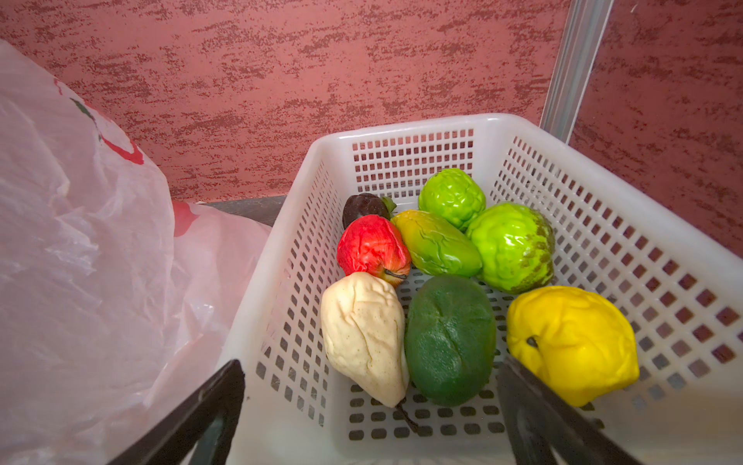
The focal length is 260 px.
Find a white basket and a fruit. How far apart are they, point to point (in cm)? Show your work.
White basket: pixel (633, 254), depth ≈ 17.4 cm
Fruit: pixel (450, 331), depth ≈ 16.5 cm
Difference in the image plane ≈ 13.3 cm
Depth difference = 17.4 - 16.5 = 0.9 cm
Straight-line distance = √(difference in the image plane² + depth difference²) = √(13.3² + 0.9²) = 13.3 cm
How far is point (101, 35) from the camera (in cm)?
36.0
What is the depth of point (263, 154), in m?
0.457
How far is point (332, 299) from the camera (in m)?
0.190
